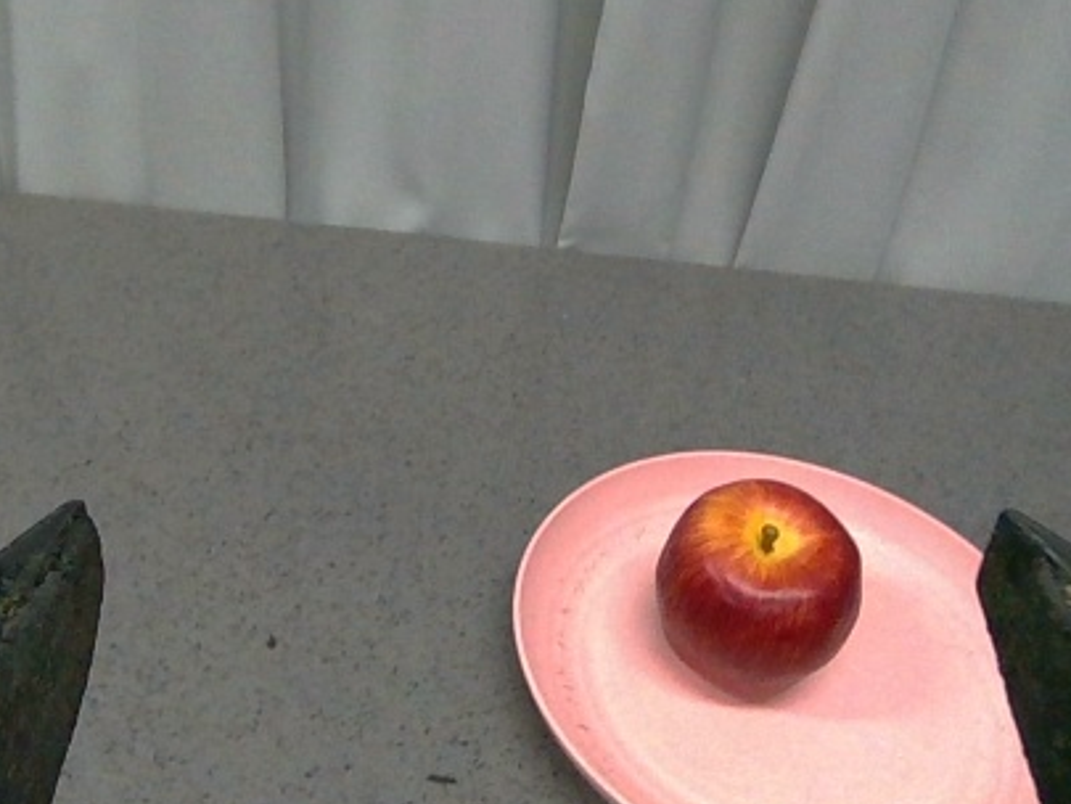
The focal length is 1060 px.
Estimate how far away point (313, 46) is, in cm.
71.8
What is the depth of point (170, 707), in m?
0.420
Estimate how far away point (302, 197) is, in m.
0.779
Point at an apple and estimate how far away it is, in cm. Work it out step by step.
Location: (757, 577)
Endpoints: (681, 660), (829, 512)
Size in the image = √((829 - 681)² + (660 - 512)²) = 209 px
True size ≈ 8.2 cm
Depth = focal length × true size / size in the image = 1060 × 8.2 / 209 = 41.6 cm
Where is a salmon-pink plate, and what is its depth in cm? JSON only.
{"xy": [873, 789], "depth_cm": 39.9}
